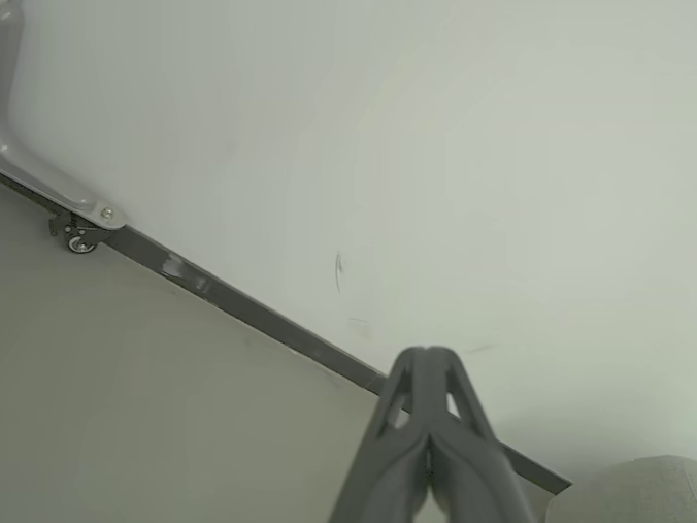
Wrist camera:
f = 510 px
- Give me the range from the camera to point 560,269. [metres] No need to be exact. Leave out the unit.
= 0.71
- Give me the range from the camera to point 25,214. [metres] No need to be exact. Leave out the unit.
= 0.78
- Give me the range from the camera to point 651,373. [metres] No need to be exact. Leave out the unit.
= 0.76
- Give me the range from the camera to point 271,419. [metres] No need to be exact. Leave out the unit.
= 0.74
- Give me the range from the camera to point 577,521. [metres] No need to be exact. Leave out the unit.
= 0.64
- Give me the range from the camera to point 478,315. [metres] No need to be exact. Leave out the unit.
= 0.77
